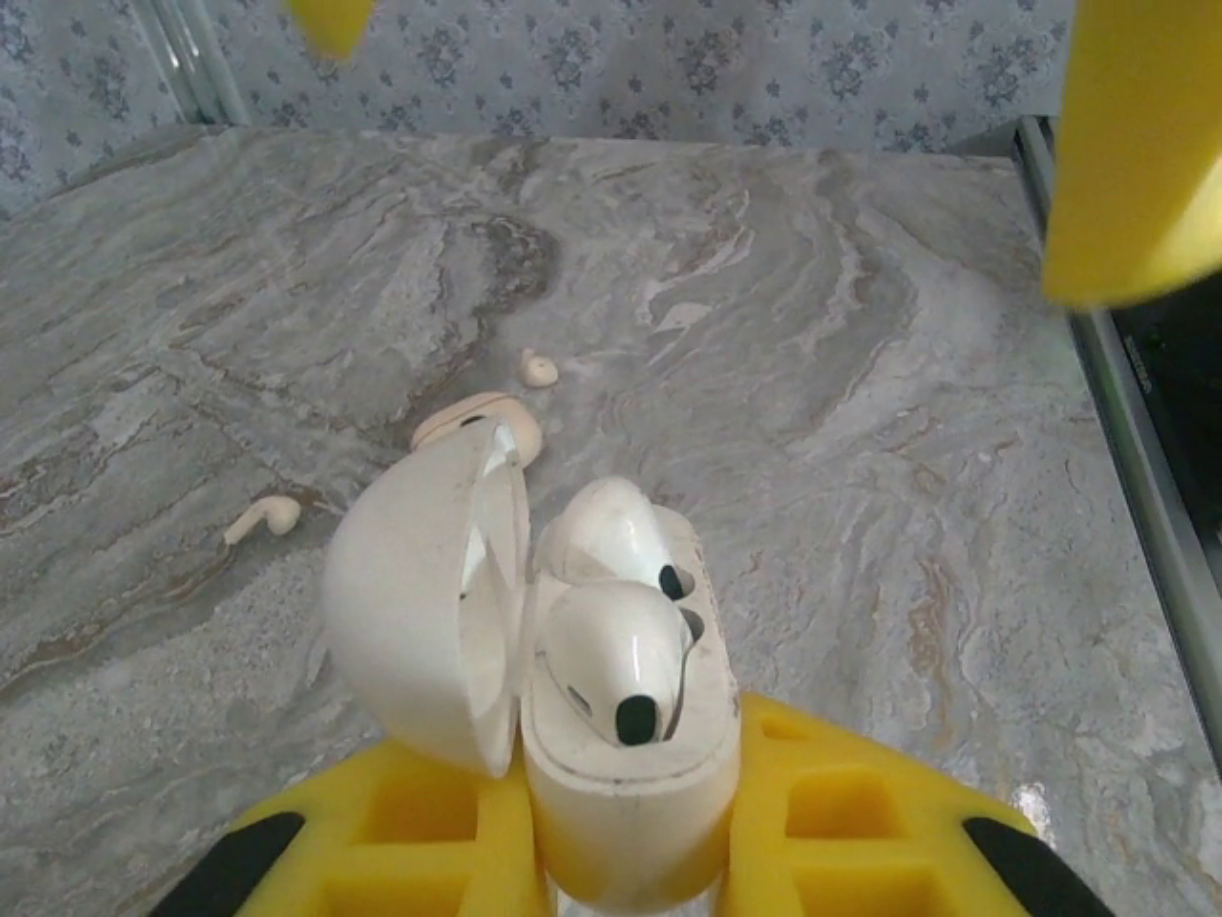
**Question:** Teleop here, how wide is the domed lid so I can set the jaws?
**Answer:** 1.7 cm

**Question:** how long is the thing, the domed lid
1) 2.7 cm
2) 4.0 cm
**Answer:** 1

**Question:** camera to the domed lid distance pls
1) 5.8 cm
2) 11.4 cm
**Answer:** 1

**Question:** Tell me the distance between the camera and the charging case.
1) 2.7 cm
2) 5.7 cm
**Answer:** 2

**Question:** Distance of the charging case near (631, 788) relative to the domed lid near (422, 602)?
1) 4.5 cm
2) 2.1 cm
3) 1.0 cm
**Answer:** 2

